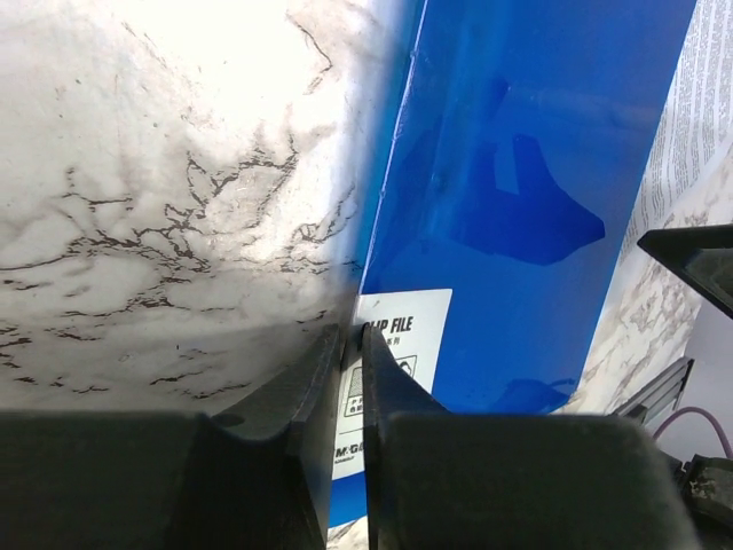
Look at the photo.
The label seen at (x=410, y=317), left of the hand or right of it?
right

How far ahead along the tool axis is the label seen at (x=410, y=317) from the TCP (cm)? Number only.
2.1

